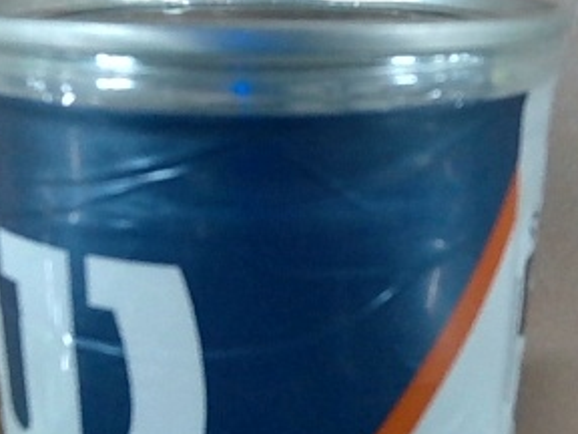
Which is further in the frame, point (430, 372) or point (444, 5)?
point (444, 5)

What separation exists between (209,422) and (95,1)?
8.4 centimetres

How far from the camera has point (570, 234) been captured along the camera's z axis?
152 millimetres

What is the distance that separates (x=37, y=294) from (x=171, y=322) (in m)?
0.018

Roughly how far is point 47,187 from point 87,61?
0.050 feet

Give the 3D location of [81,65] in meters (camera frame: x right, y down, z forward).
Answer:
(-0.023, -0.017, 0.086)

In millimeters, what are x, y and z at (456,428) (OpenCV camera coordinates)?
(21, 27, 98)

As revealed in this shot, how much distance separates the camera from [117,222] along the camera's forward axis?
86 mm

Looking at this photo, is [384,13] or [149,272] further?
[384,13]

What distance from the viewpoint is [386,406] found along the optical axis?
0.300 feet

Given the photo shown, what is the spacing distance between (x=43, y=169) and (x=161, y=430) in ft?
0.107

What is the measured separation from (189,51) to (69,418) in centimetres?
4.6

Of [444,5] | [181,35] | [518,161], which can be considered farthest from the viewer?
[444,5]

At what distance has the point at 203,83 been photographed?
3.27 inches

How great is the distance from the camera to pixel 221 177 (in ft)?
0.274

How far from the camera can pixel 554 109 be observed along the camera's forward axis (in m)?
0.145

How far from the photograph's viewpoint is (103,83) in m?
0.085

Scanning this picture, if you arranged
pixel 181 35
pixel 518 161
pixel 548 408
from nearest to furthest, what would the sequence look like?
pixel 181 35 → pixel 518 161 → pixel 548 408

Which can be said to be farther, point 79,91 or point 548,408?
point 548,408

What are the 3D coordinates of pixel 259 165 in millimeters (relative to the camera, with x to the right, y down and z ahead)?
(-3, -6, 84)

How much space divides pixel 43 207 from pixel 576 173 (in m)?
0.102

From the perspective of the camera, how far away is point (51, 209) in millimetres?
90

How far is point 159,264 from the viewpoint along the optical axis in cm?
8.6
